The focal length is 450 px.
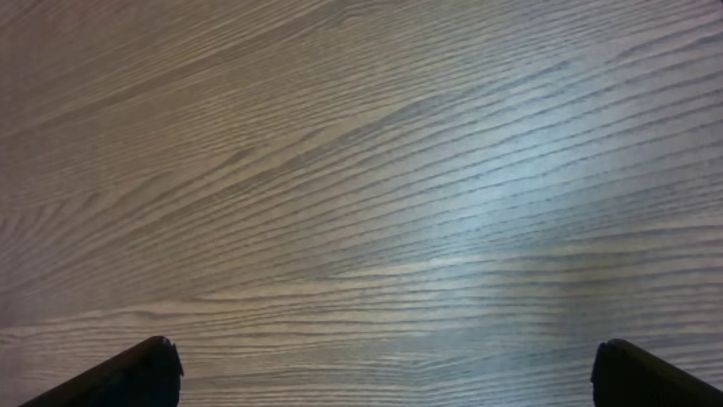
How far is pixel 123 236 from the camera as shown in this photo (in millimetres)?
448

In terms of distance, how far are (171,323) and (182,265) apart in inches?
2.19

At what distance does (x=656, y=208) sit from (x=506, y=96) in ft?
0.403

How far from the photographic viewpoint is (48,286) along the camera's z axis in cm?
48.8

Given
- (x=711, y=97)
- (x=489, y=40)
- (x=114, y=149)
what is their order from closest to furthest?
1. (x=711, y=97)
2. (x=489, y=40)
3. (x=114, y=149)

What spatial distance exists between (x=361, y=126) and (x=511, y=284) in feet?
0.541

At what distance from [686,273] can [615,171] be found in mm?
77

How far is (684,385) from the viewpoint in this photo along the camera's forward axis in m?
0.067

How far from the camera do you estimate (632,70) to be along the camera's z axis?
0.278 m

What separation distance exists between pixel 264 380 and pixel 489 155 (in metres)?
0.265

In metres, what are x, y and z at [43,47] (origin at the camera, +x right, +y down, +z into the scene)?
(-0.346, -0.171, 0.497)

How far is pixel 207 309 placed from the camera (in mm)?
408

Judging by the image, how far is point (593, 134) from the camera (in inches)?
11.31

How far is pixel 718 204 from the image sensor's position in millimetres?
260

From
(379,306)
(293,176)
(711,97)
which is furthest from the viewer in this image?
(293,176)

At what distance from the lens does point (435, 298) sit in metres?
0.328

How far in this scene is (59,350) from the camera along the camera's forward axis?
0.481m

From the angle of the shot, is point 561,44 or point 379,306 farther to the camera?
point 379,306

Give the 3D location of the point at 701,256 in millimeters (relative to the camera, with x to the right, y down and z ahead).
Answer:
(212, 33, 263)

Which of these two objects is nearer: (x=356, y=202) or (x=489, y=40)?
(x=489, y=40)

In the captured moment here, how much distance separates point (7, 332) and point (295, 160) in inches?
16.06

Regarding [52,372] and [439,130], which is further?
[52,372]

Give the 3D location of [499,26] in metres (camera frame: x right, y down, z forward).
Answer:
(0.099, -0.127, 0.311)
